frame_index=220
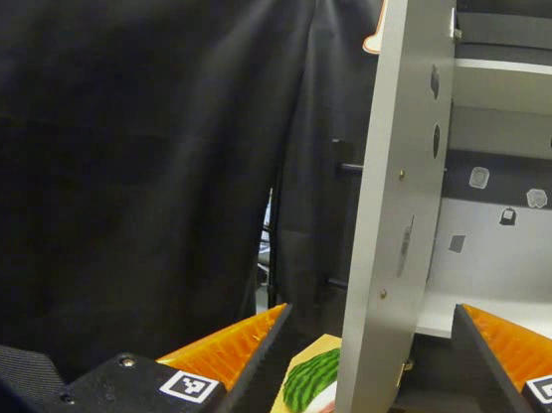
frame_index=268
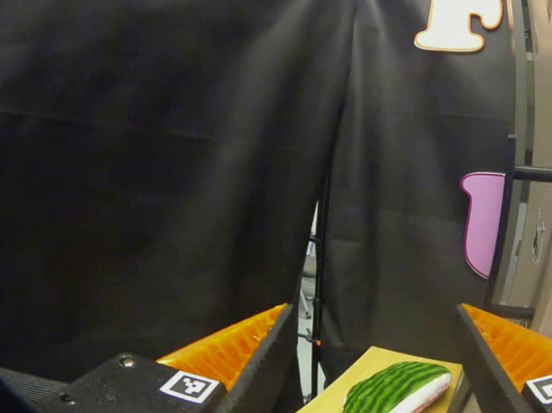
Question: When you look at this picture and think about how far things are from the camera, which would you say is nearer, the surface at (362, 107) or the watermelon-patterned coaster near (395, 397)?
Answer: The watermelon-patterned coaster near (395, 397).

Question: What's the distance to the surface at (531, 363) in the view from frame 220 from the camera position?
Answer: Roughly 6.9 cm.

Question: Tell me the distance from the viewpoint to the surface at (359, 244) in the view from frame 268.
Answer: Maybe 73.4 cm.

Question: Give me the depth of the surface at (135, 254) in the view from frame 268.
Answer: Depth: 42.4 cm.

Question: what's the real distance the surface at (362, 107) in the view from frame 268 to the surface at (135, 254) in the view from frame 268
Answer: approx 58.7 cm

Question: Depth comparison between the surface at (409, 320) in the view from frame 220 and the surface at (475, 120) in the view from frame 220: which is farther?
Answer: Probably the surface at (475, 120) in the view from frame 220.

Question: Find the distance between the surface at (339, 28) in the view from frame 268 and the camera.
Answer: 63.8 cm.

